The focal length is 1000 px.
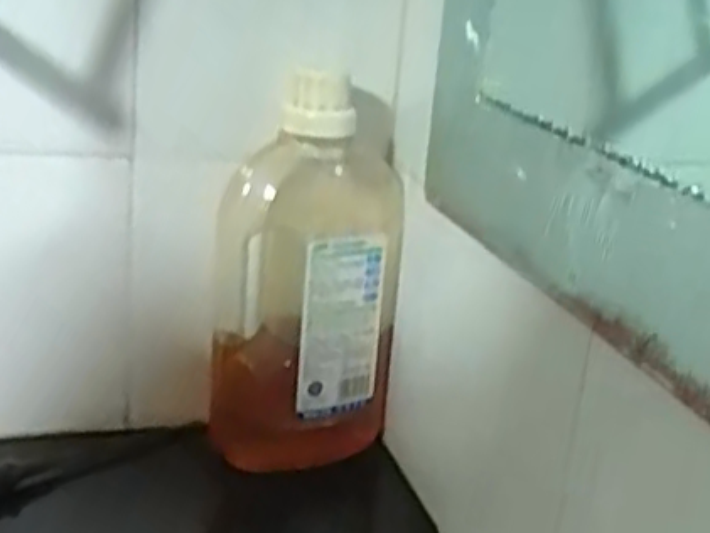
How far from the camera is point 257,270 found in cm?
62.6

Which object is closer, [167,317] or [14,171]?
[14,171]

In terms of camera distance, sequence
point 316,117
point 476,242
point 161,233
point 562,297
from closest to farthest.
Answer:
1. point 562,297
2. point 476,242
3. point 316,117
4. point 161,233

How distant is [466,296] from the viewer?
22.74 inches

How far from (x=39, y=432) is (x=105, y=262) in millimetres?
118

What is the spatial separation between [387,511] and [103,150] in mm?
276

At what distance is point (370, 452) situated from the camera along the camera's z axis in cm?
65.2

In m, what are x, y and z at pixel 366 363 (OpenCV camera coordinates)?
(0.008, 0.062, 0.643)

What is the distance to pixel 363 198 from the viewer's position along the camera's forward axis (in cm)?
62.0

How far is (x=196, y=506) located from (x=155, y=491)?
0.027 m

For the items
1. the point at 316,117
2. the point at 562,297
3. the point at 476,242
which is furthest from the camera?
the point at 316,117

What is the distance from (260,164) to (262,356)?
0.123 metres

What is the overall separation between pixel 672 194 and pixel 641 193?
0.022 meters

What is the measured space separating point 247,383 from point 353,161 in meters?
0.152

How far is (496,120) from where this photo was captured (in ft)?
1.592

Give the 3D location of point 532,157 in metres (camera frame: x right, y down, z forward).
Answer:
(0.082, -0.050, 0.460)

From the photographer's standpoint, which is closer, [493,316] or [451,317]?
[493,316]

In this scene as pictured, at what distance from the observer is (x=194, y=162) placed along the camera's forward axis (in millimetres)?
629

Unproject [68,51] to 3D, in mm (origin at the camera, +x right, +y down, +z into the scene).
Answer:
(-171, -128, 601)

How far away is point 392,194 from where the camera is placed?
2.007 ft

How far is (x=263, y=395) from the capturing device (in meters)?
0.619

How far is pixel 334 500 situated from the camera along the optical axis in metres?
0.608

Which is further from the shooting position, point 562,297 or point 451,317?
point 451,317
